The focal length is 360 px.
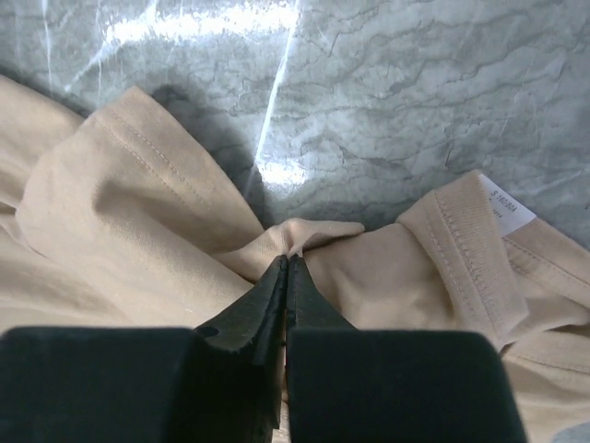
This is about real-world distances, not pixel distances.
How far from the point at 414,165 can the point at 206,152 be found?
9.0cm

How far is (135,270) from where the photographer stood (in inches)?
6.12

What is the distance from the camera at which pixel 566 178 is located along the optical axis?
14.5 cm

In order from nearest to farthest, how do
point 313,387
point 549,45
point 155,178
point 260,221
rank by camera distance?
point 313,387 < point 549,45 < point 155,178 < point 260,221

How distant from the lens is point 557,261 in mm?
154

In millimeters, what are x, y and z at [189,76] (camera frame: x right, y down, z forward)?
(-48, -62, 155)

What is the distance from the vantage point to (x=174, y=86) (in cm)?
15.8

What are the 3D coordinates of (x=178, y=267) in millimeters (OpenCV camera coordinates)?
(-51, 20, 150)

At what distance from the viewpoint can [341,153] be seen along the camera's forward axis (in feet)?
0.516

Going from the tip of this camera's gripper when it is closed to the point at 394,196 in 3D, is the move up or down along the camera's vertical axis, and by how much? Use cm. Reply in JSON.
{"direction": "up", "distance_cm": 2.9}

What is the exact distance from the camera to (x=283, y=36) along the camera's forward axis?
141 millimetres

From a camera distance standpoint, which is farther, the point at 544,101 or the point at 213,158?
the point at 213,158

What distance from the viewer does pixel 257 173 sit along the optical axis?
0.554ft

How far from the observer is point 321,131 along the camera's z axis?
15.5 centimetres

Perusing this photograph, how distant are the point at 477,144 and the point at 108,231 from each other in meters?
0.154

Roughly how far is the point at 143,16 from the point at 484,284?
17.6 cm

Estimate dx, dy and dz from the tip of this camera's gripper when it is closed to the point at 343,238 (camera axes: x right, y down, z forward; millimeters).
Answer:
(24, -10, 13)

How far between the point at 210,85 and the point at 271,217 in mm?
65

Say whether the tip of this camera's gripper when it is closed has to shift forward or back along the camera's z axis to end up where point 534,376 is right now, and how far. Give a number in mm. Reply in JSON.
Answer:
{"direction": "forward", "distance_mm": 22}

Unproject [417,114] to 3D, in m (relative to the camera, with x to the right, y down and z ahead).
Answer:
(0.046, -0.042, 0.145)

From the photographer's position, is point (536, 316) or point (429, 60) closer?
point (429, 60)

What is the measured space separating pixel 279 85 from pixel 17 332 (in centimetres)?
13.4

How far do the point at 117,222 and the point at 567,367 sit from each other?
211mm

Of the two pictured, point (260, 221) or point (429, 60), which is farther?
point (260, 221)

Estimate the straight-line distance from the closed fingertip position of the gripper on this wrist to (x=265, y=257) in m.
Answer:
0.017

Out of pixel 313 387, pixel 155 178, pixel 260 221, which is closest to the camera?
pixel 313 387

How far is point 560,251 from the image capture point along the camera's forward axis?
0.153 meters
